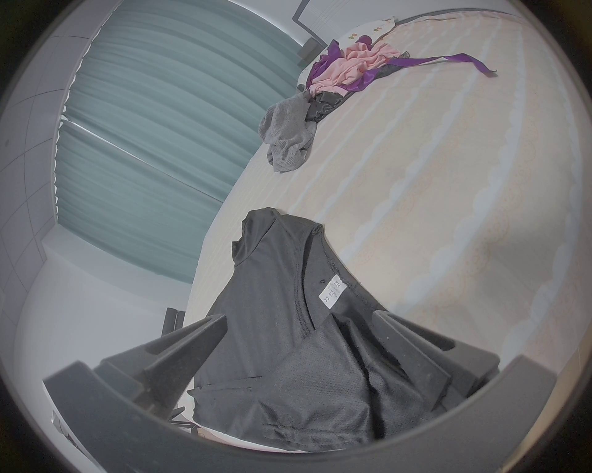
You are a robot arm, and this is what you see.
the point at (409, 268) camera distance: 11.0 centimetres.
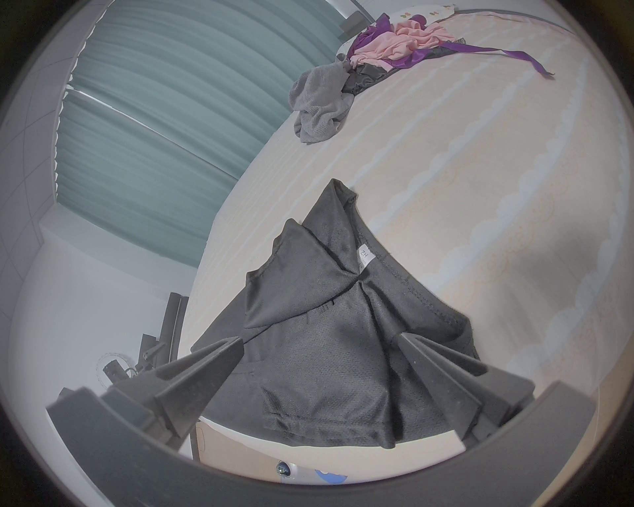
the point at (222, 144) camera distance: 124.4 centimetres.
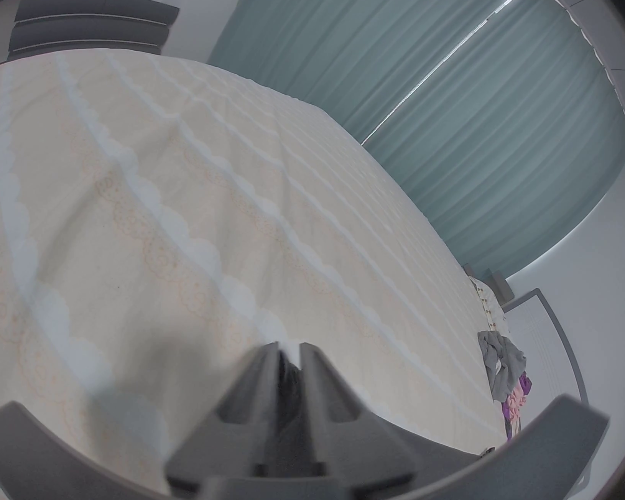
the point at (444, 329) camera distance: 31.1 centimetres.
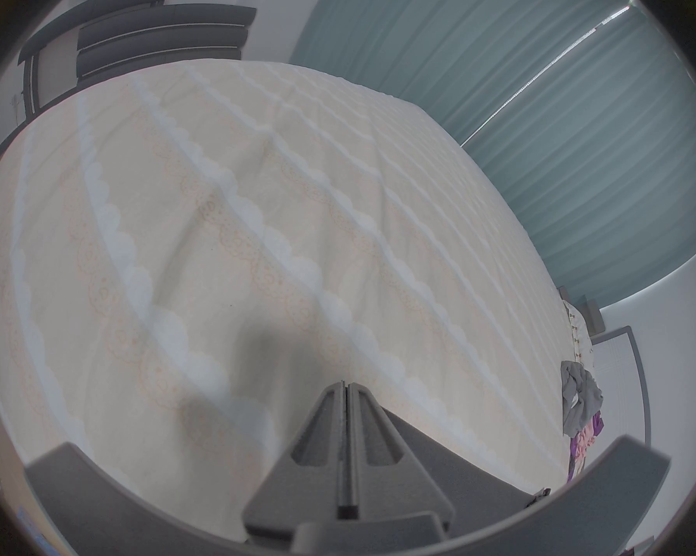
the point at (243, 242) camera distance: 11.0 centimetres.
